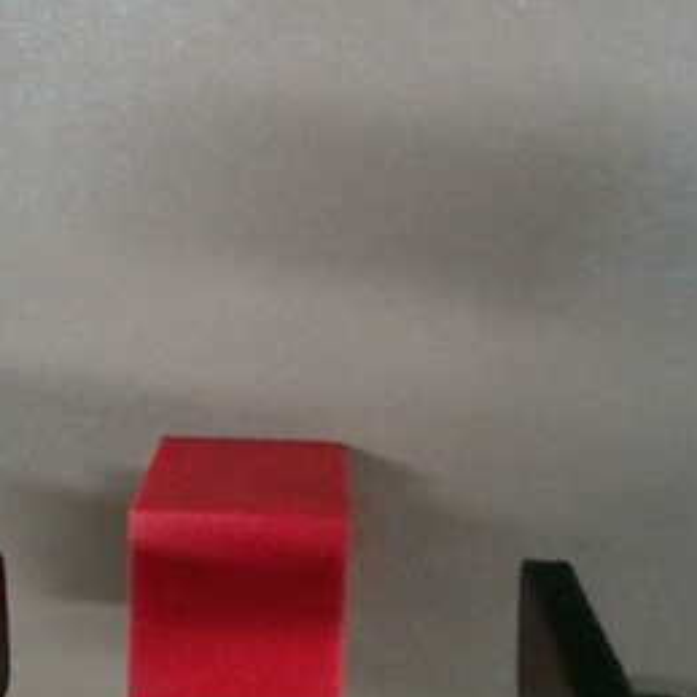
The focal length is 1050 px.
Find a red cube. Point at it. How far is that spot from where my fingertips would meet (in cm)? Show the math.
Where the fingertips would meet: pixel (262, 639), depth ≈ 16.4 cm
Red cube: pixel (240, 574), depth ≈ 15.2 cm
Forward = object depth - fingertip depth = 15.2 - 16.4 = -1.2 cm
Right of the fingertips ≈ -0.2 cm
Down from the fingertips ≈ -1.4 cm
Straight-line distance = sqrt(forward^2 + right^2 + down^2) = sqrt((-1.2)^2 + (-0.2)^2 + (-1.4)^2) = 1.9 cm
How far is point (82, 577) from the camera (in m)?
0.19
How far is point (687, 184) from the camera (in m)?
0.18
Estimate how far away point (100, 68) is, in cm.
17.8
